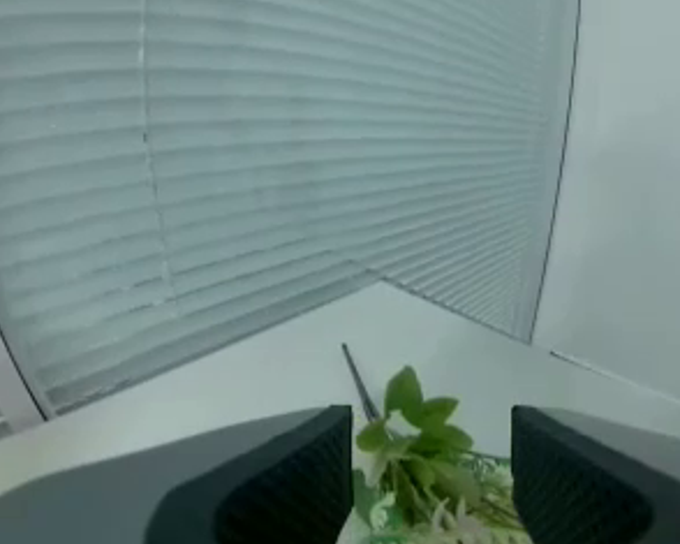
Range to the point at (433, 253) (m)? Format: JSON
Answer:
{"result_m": 0.553}
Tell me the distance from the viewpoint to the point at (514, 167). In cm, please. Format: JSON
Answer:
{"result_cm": 62.8}
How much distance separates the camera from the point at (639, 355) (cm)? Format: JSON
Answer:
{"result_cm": 67.2}
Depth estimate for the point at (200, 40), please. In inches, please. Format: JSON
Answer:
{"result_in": 10.4}
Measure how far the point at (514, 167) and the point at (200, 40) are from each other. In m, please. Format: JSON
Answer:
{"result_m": 0.600}
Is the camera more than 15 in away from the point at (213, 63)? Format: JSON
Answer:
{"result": false}
